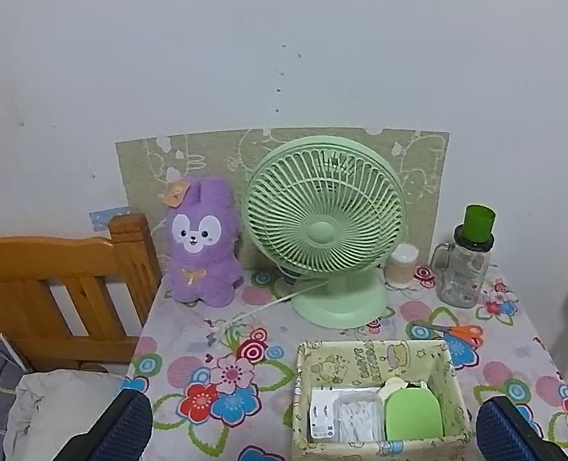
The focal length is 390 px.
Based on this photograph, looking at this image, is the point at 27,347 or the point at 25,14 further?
the point at 27,347

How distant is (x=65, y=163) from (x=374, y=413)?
689mm

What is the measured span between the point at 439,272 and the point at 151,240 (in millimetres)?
570

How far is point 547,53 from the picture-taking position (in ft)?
1.794

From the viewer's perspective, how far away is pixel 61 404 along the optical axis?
22.33 inches

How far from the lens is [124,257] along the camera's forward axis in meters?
0.729

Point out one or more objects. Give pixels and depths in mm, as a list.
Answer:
- rounded green case [412, 414]: 424 mm
- pale yellow patterned fabric box [381, 412]: 440 mm

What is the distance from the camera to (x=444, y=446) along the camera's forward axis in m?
0.346

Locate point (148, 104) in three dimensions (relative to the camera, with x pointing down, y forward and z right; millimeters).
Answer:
(-221, 625, -235)

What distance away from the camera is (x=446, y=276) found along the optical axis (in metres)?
0.649

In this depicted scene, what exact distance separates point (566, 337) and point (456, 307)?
60.9 centimetres

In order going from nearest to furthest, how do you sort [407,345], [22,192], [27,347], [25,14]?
[407,345], [25,14], [22,192], [27,347]

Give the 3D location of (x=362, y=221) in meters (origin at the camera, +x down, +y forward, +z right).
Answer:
(-0.011, 0.483, 0.097)

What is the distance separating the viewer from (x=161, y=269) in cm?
78.8

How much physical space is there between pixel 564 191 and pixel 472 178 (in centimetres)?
24.2

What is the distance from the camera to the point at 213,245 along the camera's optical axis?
659mm

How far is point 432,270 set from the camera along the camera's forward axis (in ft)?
2.486

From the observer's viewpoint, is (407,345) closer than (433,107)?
Yes
